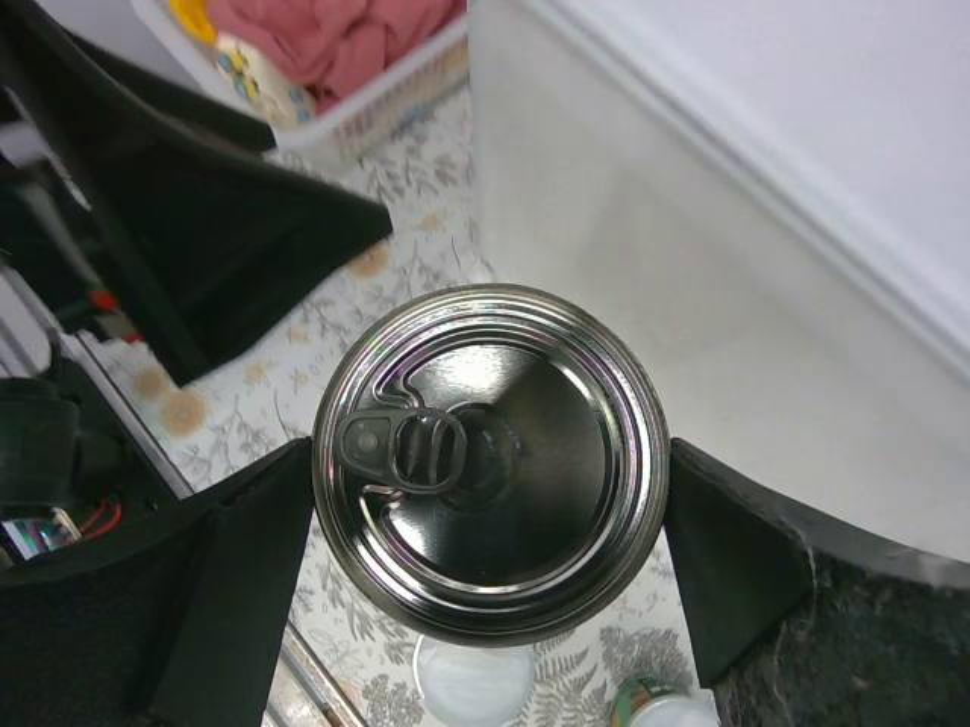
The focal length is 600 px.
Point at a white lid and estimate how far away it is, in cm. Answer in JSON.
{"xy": [473, 688], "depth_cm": 35.9}
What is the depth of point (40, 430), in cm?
36.3
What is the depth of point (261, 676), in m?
0.108
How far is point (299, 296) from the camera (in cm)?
18.5
